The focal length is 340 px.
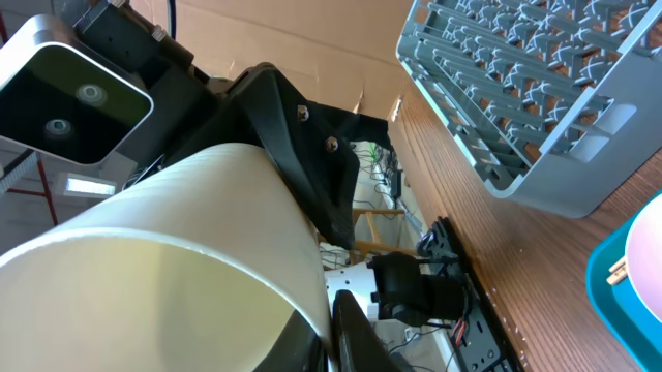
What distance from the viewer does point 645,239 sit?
0.26 m

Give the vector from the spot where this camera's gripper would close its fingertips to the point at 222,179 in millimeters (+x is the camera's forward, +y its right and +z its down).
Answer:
(-7, -27, -36)

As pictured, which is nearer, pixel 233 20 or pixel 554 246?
pixel 554 246

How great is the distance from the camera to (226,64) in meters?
0.81

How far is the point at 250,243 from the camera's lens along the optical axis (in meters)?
0.07

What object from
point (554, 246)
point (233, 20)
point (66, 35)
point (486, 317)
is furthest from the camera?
point (233, 20)

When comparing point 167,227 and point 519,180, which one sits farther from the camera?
point 519,180

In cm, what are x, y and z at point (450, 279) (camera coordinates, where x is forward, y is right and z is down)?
(49.8, 18.2, 14.1)

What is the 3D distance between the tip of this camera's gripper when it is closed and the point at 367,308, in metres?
0.37

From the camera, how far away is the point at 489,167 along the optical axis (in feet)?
1.30

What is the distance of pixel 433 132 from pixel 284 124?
62.8cm

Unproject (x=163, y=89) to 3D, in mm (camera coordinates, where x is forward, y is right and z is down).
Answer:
(155, -76, -44)

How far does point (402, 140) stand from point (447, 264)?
0.38 m

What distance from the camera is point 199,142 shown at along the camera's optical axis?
0.496 feet

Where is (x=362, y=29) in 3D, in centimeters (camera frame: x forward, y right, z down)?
(78.4, 8.0, -36.4)

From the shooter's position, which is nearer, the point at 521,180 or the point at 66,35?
the point at 66,35

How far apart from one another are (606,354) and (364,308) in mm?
251

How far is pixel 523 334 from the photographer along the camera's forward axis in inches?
16.03

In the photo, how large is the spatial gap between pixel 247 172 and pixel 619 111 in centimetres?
33.6

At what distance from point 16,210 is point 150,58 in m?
3.55

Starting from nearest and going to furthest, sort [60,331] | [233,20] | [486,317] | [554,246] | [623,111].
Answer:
[60,331] → [623,111] → [554,246] → [486,317] → [233,20]

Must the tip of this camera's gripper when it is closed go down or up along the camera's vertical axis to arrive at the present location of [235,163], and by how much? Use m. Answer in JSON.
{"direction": "up", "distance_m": 0.041}

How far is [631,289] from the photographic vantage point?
0.31 metres

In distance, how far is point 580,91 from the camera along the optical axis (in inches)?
15.22

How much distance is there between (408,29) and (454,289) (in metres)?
0.52

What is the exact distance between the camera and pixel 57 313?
0.09 m

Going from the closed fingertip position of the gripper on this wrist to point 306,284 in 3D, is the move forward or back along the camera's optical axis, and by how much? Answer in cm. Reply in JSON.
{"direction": "back", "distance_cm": 2.1}
